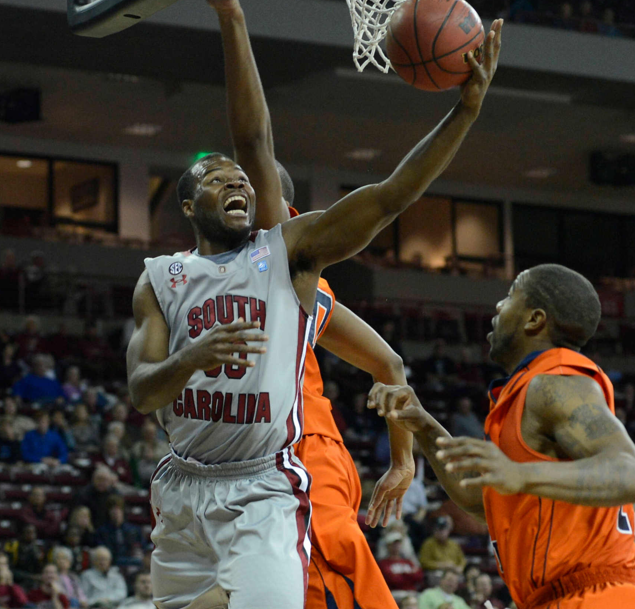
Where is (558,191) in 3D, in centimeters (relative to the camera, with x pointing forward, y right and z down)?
(2555, 463, -217)

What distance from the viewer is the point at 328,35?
1733 cm

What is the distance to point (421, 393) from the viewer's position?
1815 cm

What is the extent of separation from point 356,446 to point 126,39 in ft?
19.5

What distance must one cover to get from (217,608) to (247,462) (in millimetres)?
446

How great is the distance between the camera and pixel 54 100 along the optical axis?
2055cm

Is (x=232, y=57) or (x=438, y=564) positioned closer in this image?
(x=232, y=57)

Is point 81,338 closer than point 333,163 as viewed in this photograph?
Yes

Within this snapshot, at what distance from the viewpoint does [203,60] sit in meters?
18.0

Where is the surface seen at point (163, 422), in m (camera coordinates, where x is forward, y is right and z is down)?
(4.18, -0.48, 0.37)

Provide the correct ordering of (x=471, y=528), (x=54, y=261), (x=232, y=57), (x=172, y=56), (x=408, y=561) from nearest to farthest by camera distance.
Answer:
(x=232, y=57)
(x=408, y=561)
(x=471, y=528)
(x=172, y=56)
(x=54, y=261)

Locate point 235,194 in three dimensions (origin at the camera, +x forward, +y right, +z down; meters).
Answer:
(4.07, -0.25, -0.34)

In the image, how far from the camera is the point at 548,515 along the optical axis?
3511 millimetres

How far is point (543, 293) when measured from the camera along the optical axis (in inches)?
144

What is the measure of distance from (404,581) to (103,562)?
2.76 m

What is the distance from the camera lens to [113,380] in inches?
680

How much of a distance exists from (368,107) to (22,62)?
4.93m

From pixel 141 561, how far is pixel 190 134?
11548 mm

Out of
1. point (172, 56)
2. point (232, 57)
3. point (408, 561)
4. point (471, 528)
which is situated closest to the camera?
point (232, 57)

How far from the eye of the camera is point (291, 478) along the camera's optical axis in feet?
13.2

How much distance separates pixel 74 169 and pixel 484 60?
19.3m

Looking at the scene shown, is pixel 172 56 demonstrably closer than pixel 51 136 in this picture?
Yes

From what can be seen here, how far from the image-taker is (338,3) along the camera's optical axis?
17.6 meters
